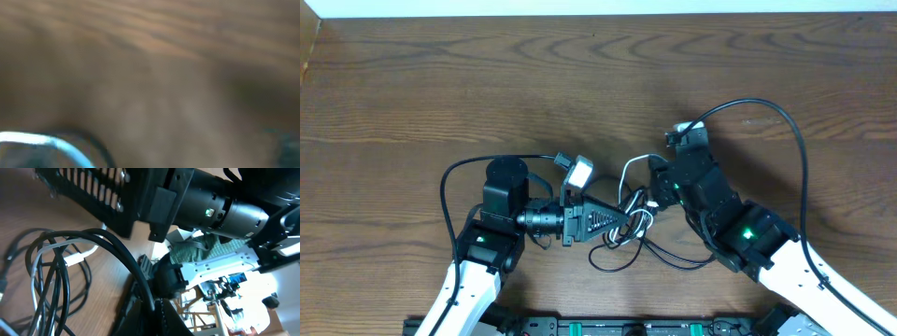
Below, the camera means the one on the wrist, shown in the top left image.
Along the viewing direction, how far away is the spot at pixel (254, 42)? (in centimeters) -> 31.1
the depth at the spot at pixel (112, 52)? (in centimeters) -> 33.0
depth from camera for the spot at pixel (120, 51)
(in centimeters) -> 32.9
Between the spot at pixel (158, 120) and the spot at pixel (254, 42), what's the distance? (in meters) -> 0.115
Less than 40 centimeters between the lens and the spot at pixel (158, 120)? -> yep
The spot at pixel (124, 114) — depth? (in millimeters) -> 307
